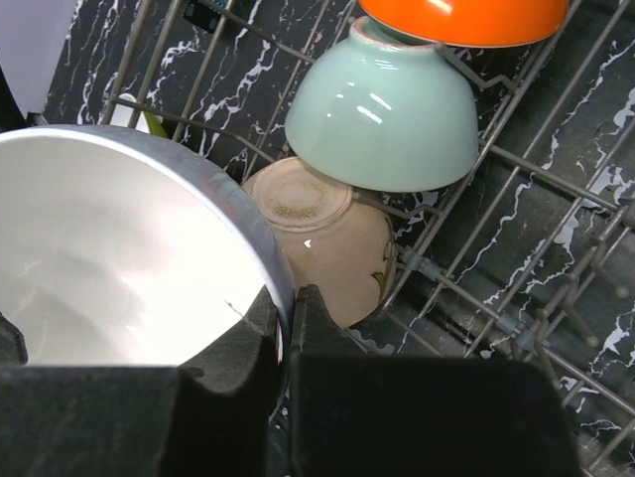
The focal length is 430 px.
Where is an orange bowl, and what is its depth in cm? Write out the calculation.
Pixel: (476, 24)
Edges: (384, 23), (561, 23)
Size in pixels = 561 - 384 = 177 px
Physical size ≈ 9.1 cm
Distance = focal length * physical size / size in pixels = 430 * 9.1 / 177 = 22.1 cm
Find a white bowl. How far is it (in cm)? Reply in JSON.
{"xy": [105, 236], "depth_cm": 16.3}
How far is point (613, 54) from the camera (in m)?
0.27
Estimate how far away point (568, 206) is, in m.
0.28
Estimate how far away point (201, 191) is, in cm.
10.9
